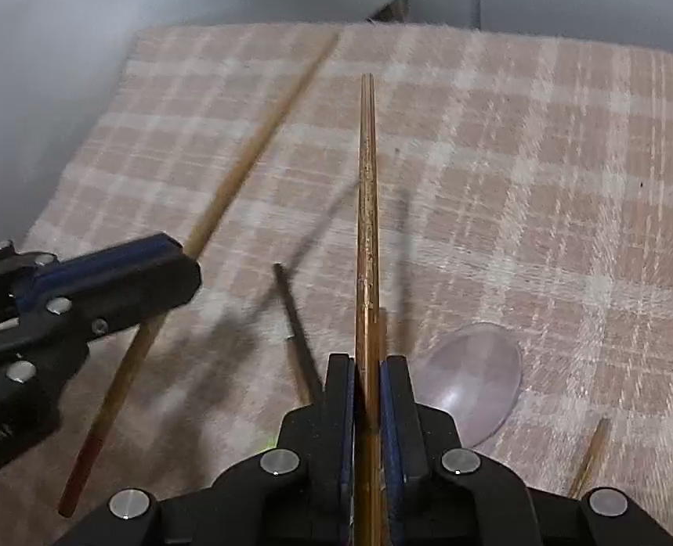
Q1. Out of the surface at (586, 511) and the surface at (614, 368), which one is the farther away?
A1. The surface at (614, 368).

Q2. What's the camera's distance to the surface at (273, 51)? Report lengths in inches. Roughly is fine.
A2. 11 inches.

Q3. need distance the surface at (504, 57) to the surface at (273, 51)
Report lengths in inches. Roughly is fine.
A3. 6 inches.

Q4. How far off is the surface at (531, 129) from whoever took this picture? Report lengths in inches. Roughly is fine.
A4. 8 inches.

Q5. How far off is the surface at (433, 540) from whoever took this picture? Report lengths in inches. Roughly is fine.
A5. 3 inches.

